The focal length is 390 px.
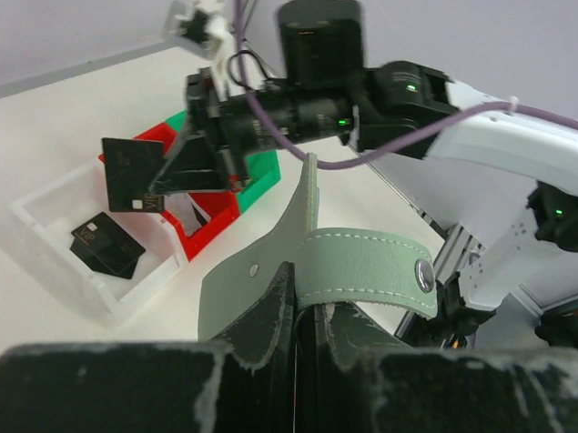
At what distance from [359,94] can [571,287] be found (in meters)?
0.804

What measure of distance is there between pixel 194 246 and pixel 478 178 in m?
0.623

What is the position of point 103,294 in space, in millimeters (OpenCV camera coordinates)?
(-211, 89, 458)

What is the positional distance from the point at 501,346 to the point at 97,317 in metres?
0.741

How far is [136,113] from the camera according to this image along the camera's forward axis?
0.697m

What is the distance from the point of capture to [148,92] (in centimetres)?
73.2

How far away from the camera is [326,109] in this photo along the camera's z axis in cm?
34.6

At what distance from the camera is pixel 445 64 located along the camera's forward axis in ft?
2.482

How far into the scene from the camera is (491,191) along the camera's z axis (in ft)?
2.741

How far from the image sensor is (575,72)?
640 millimetres

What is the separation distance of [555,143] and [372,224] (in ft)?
1.550

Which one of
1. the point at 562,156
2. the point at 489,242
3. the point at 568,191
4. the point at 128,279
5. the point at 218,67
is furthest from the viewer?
the point at 489,242

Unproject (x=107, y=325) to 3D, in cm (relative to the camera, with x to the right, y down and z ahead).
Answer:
(-22.7, 13.7, 50.5)

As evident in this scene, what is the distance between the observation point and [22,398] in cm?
3.2

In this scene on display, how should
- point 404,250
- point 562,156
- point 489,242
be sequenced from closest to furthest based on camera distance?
point 404,250, point 562,156, point 489,242

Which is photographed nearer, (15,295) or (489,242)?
(15,295)

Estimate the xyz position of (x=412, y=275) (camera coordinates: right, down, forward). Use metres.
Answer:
(0.033, 0.016, 0.105)

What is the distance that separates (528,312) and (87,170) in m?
0.927

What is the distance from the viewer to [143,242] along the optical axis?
1.880 ft

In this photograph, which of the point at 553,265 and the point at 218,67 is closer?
the point at 218,67

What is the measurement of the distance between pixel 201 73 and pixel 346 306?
30.5cm

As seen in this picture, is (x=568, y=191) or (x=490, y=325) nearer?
(x=568, y=191)

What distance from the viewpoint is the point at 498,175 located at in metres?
0.808
